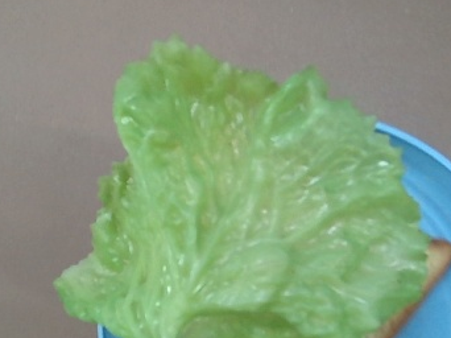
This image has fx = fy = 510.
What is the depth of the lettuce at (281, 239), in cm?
15.4
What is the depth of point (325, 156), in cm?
14.6
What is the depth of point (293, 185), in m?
0.146
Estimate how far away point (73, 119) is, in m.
0.310
